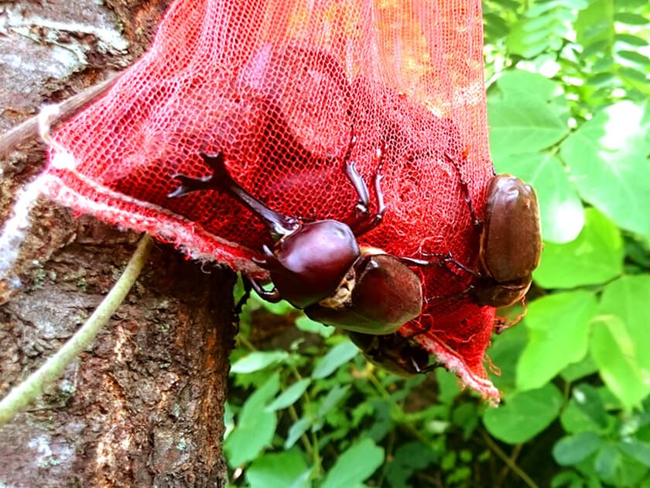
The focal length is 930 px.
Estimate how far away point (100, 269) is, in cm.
21.2
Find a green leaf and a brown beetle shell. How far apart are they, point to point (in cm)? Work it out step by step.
Green leaf: at (555, 336), depth ≈ 36.9 cm
Brown beetle shell: at (508, 242), depth ≈ 25.8 cm
Gap in the image plane ≈ 5.5 cm
Depth gap = 36.9 − 25.8 = 11.1 cm
Total distance = √(gap in the image plane² + depth gap²) = √(5.5² + 11.1²) = 12.4 cm
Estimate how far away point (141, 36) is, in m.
0.235
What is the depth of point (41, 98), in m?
0.216
